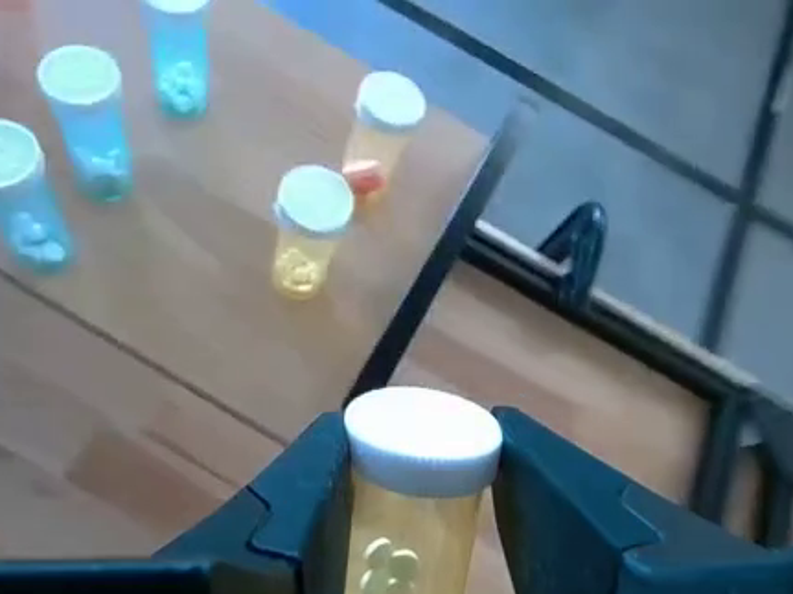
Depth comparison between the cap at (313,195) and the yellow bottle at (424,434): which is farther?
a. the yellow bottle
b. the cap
b
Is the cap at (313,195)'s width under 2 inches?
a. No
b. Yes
b
